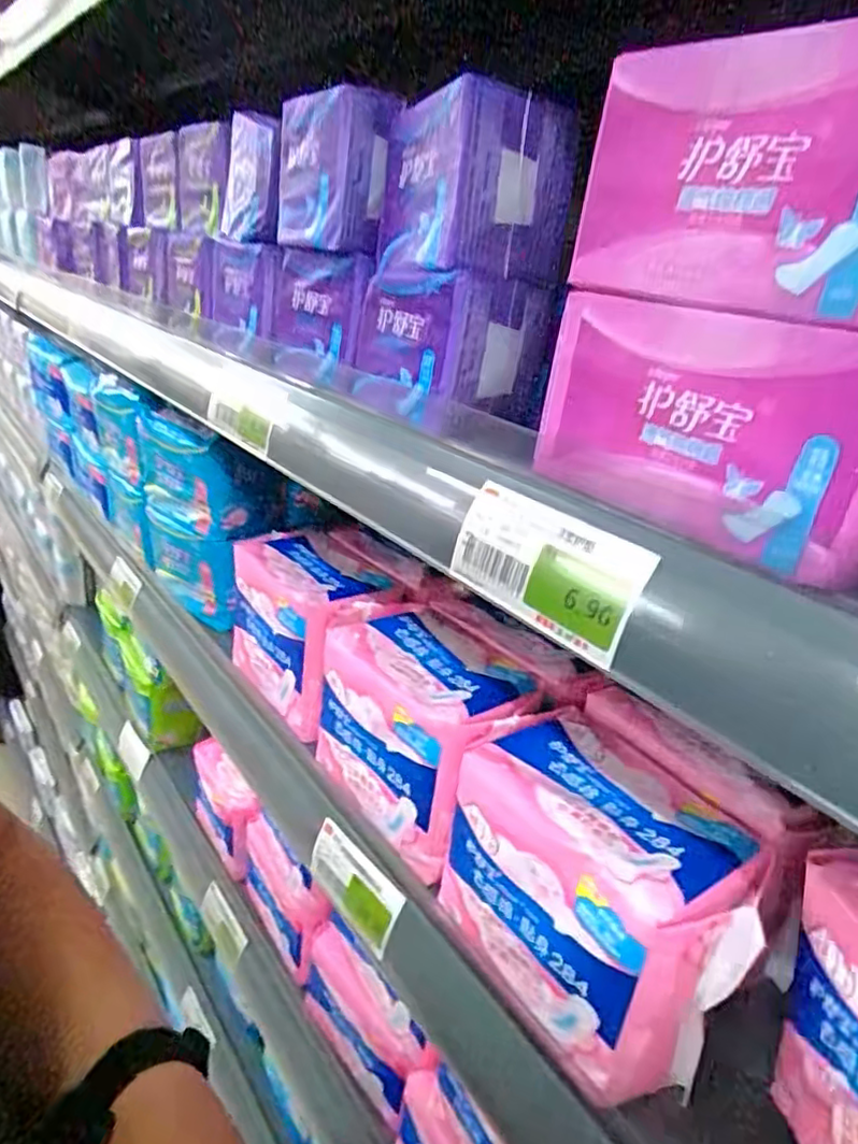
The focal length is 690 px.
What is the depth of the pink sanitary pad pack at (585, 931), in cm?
32.4
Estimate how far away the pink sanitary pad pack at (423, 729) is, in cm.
42.1
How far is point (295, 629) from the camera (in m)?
0.47
